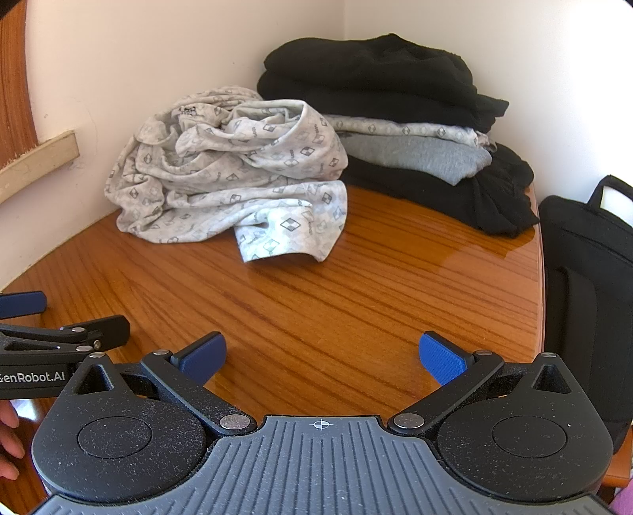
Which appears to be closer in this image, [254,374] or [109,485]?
[109,485]

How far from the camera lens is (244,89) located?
0.320 metres

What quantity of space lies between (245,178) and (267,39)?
13.12 inches

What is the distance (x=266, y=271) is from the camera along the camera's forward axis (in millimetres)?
218

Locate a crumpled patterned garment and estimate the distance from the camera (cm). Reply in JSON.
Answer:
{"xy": [237, 174], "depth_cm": 27.5}

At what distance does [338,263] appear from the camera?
0.227m

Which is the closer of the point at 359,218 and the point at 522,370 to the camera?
the point at 522,370

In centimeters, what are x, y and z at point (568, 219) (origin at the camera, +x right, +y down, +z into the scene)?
(55.6, -12.7, 50.7)

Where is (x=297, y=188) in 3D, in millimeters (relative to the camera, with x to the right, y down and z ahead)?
(-25, -77, 260)

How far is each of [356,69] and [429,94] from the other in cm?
9.8

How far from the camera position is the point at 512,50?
1.181 ft

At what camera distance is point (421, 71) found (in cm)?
28.8

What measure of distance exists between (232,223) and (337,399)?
161 millimetres

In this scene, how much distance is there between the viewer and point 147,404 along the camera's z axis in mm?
56

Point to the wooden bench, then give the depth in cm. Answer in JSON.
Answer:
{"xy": [356, 301], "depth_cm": 19.7}

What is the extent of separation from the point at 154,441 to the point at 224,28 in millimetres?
506

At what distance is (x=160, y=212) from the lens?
267mm

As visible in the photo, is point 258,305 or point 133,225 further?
point 133,225

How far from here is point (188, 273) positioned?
21.4cm
